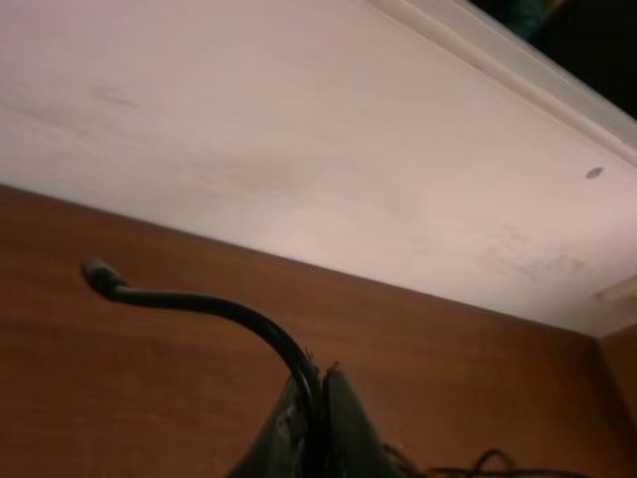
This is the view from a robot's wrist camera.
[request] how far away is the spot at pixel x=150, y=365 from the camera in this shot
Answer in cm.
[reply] around 46.2 centimeters
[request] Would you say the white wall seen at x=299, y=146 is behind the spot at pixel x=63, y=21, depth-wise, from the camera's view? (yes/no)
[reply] yes
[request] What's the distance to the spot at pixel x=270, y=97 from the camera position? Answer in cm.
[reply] around 41.6 centimeters
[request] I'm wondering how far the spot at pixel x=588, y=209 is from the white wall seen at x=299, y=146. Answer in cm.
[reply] around 41.9 centimeters
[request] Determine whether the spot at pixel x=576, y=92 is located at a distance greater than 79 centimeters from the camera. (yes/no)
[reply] no
